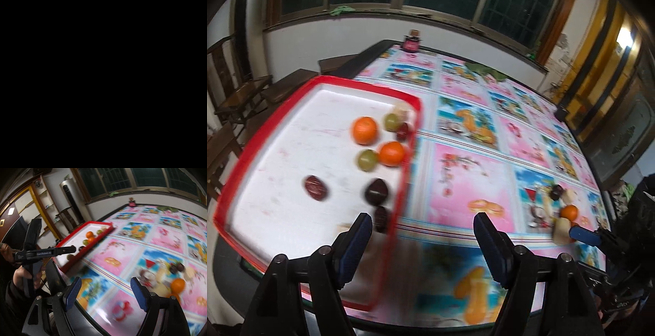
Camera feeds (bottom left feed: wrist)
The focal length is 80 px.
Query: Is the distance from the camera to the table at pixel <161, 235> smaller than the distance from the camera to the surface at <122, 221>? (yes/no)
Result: yes
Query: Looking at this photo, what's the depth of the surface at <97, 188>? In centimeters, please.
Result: Depth: 139.0 cm.
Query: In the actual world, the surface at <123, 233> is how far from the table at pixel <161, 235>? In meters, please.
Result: 0.159 m
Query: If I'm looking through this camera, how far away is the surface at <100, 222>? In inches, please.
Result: 15.7 in.
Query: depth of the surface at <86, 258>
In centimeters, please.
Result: About 28.5 cm from the camera.
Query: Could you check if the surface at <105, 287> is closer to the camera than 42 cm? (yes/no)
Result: yes
